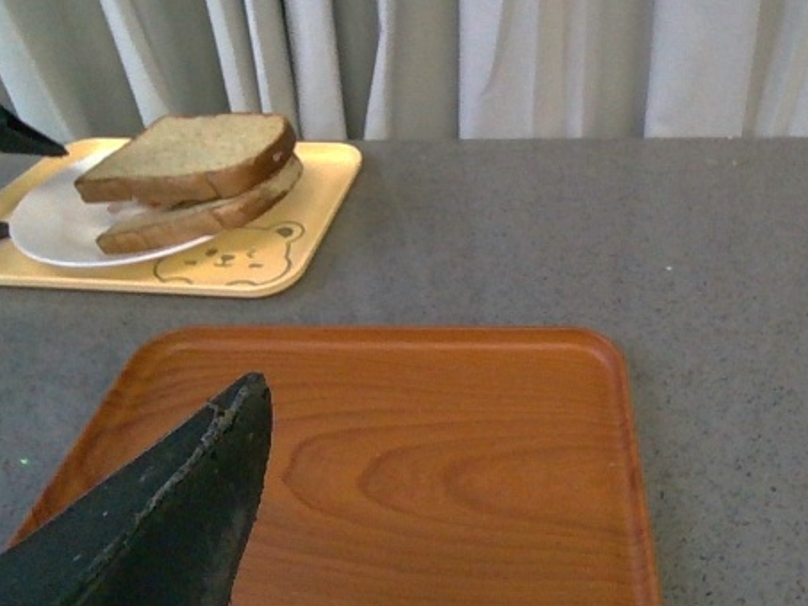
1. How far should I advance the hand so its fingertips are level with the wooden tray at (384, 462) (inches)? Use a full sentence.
Only counting the approach direction, the wooden tray at (384, 462) is forward of the fingertip plane by 7.6 in.
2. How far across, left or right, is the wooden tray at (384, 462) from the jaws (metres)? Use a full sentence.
In the left-right direction, the wooden tray at (384, 462) is displaced from the claw by 0.074 m left.
